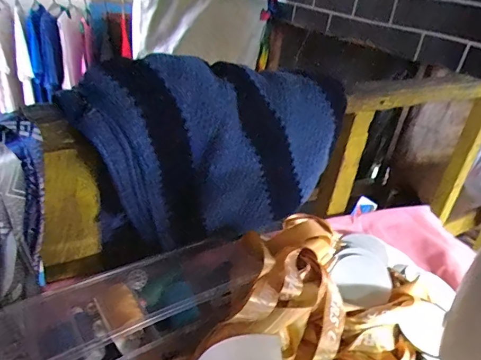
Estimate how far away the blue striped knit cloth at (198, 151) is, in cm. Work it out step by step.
Edge pixels: (52, 101), (345, 101)
Real size ~ 35.3 cm
Size in the image = 345 - 52 = 293 px
Focal length ~ 390 px
Depth = focal length * real size / size in the image = 390 * 35.3 / 293 = 47.0 cm
